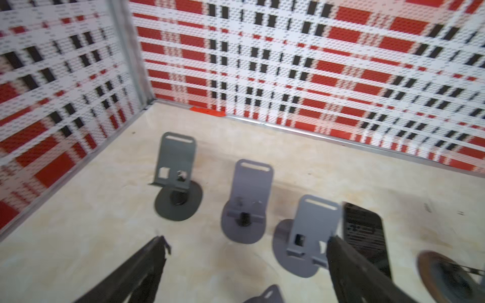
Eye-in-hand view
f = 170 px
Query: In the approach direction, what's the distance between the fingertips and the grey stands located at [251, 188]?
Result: Approximately 143 mm.
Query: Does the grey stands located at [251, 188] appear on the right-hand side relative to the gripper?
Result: yes
